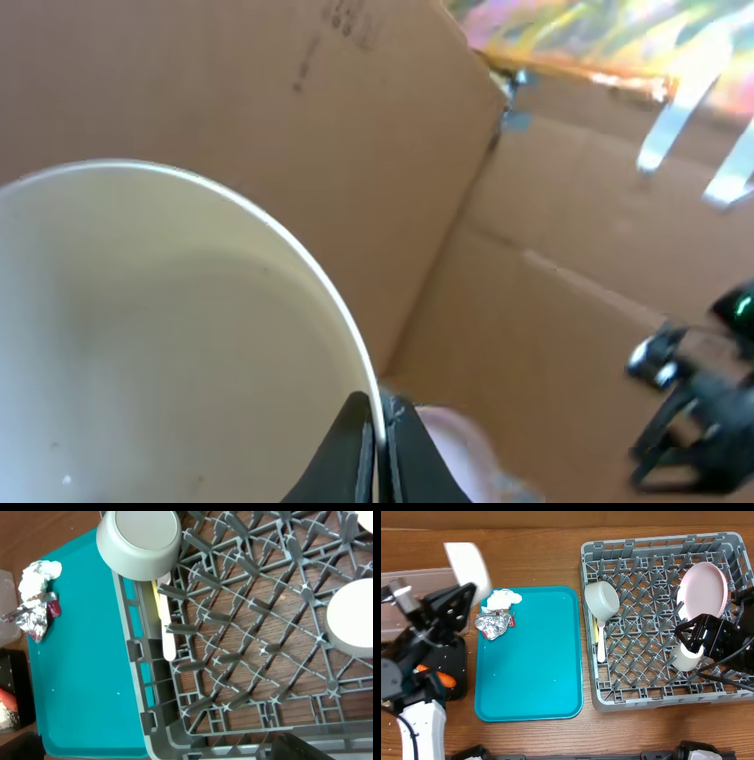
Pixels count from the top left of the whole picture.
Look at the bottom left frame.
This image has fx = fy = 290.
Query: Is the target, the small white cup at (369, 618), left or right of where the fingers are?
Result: right
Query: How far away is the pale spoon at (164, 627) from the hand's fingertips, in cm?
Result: 32.2
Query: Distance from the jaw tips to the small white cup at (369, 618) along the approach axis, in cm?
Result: 14.8
